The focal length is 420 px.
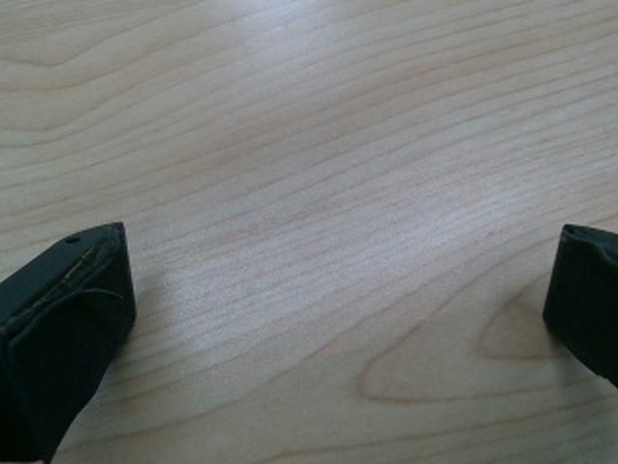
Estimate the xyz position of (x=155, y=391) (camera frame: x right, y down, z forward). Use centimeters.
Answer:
(-3.3, 3.4, 8.8)

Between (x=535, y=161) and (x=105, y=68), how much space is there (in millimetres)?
127

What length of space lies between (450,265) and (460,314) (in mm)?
12

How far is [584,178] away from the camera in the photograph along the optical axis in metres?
0.112

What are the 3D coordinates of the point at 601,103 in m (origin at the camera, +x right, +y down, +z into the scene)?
(0.084, -0.037, 0.122)

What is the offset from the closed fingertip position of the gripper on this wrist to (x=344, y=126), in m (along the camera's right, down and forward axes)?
(0.004, -0.031, 0.005)

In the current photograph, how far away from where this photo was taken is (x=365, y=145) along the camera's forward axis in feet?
0.376

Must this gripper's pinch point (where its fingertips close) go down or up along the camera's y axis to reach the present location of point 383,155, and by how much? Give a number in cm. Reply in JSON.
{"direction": "up", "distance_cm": 2.3}

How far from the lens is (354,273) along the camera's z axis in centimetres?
10.0

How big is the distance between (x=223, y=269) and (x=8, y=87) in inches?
3.48

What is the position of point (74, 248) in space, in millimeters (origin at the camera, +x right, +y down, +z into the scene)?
(-41, 3, 72)

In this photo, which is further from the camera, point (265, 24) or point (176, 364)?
point (265, 24)

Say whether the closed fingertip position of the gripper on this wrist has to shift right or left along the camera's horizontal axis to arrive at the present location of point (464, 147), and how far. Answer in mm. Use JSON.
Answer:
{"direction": "right", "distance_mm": 36}

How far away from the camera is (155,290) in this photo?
0.319ft

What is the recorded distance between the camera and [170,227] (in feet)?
0.340

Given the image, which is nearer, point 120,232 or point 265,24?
point 120,232

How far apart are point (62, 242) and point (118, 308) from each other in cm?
1.6

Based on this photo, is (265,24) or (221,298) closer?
(221,298)

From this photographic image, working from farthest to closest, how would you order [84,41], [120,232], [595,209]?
[84,41]
[595,209]
[120,232]

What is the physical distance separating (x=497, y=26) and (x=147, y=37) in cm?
11.1

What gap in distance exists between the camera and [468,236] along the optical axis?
0.343ft

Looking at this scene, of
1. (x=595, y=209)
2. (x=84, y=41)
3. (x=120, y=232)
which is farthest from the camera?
(x=84, y=41)

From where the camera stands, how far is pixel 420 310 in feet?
0.317

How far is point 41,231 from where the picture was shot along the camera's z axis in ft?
0.336

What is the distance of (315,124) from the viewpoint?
117 mm

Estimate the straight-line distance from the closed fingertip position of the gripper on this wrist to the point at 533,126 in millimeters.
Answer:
65

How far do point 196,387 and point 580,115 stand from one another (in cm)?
12.5
